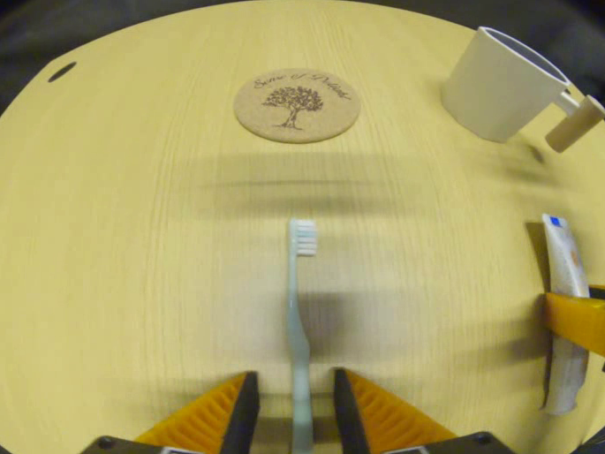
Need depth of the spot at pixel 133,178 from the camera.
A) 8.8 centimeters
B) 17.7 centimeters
B
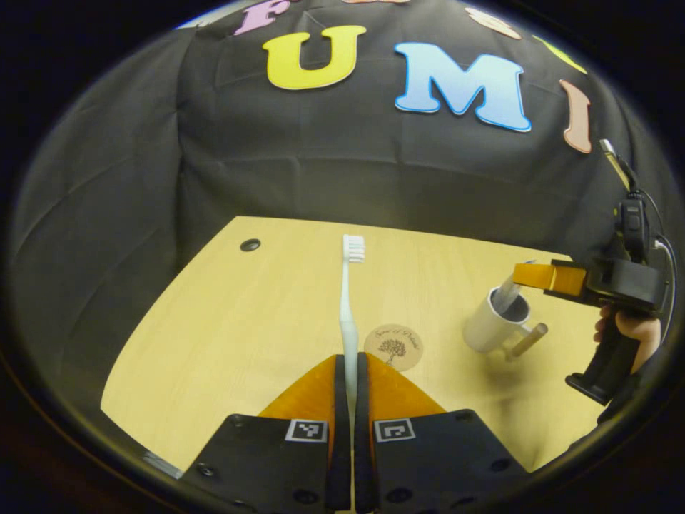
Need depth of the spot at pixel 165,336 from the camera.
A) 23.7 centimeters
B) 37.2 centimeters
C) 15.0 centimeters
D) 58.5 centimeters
B
